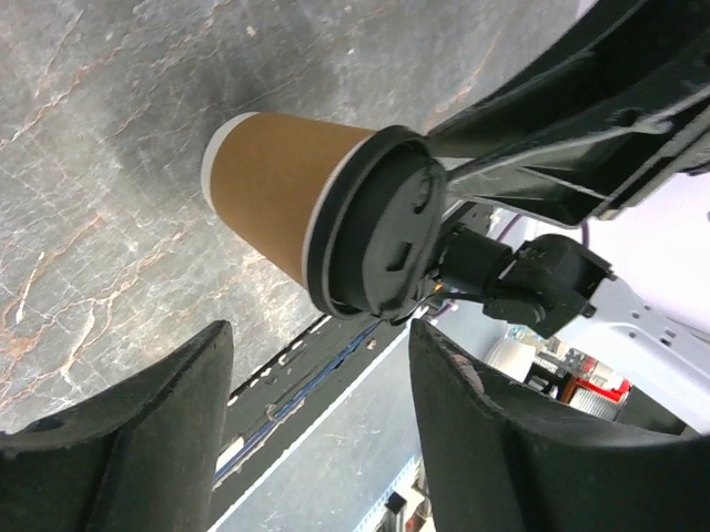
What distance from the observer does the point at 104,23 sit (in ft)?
0.58

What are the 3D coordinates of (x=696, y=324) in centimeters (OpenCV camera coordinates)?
(49.9, 8.6, 73.2)

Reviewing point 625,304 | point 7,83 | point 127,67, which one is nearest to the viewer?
point 7,83

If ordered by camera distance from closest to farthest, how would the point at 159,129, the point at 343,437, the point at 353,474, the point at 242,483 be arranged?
the point at 159,129 → the point at 242,483 → the point at 343,437 → the point at 353,474

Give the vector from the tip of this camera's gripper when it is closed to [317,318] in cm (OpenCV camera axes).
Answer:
(-1.9, 2.4, 23.9)

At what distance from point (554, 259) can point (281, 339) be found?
0.833 ft

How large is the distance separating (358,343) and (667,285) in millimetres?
528

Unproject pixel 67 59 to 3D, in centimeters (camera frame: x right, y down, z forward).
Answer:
(-10.8, -7.8, 17.2)

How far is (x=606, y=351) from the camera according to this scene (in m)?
0.42

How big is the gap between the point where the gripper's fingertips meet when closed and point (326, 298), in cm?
4.8

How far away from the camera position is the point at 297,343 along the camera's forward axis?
0.38 meters

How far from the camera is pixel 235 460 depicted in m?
0.37

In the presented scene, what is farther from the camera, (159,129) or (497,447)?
(159,129)

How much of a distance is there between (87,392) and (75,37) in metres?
0.17

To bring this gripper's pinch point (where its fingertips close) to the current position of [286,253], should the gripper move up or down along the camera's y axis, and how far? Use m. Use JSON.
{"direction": "up", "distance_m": 0.024}

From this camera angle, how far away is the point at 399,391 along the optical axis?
60.8 cm

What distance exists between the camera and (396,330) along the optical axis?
516mm

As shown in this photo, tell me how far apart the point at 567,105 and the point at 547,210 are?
0.05 metres

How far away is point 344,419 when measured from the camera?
1.666 feet

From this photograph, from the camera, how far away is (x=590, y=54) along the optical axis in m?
0.23

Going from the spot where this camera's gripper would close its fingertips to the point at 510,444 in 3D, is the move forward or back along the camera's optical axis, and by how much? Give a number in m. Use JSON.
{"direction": "back", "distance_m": 0.082}

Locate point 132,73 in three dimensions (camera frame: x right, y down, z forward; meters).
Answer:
(-0.093, -0.080, 0.194)

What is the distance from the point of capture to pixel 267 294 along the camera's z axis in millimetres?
324

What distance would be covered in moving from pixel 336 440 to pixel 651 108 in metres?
0.42

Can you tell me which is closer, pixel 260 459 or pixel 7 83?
pixel 7 83

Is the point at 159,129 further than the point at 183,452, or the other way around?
the point at 159,129

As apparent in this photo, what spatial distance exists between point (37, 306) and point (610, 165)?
270mm
